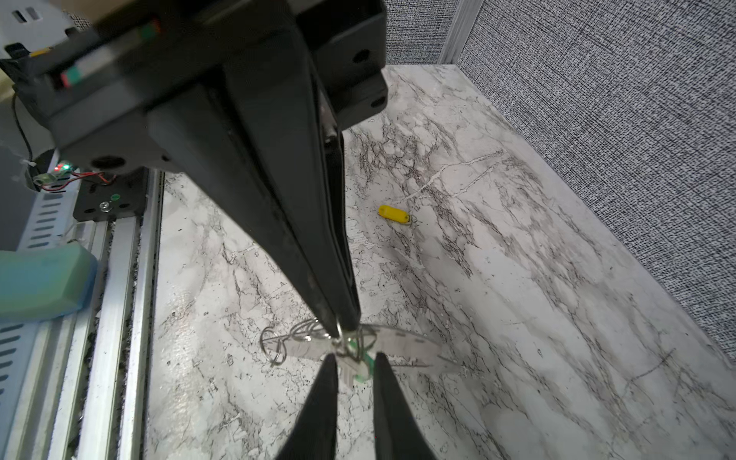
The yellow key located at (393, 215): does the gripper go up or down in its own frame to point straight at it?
You'd move down.

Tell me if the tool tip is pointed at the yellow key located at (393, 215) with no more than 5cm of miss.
no

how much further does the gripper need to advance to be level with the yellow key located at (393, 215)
The yellow key located at (393, 215) is 11.6in ahead.

